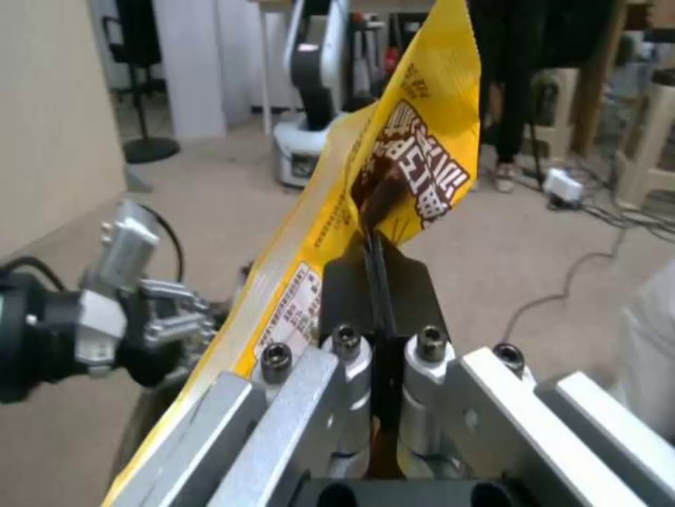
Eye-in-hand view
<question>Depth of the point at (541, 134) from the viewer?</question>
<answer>209.9 cm.</answer>
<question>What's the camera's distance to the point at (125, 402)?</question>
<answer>82.9 cm.</answer>
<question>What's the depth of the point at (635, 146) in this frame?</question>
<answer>169.4 cm.</answer>
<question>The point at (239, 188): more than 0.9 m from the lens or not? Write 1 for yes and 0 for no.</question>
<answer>1</answer>
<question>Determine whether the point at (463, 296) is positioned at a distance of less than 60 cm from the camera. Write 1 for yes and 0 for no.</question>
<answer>0</answer>
